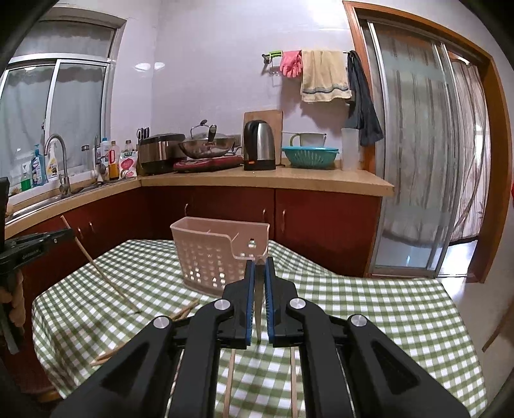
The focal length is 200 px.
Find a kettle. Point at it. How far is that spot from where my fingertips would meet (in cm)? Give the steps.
Where the fingertips would meet: at (260, 271), depth ≈ 12.9 cm
Kettle: at (257, 135), depth ≈ 79.4 cm
Forward = object depth - fingertip depth = 79.4 - 12.9 = 66.5 cm
Right of the fingertips ≈ -0.4 cm
Down from the fingertips ≈ -38.2 cm
Straight-line distance = sqrt(forward^2 + right^2 + down^2) = sqrt(66.5^2 + (-0.4)^2 + (-38.2)^2) = 76.7 cm
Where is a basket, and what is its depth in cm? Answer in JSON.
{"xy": [215, 250], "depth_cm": 32.9}
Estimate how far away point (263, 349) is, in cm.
25.3
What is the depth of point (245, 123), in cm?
116.7
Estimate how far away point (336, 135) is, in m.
1.028
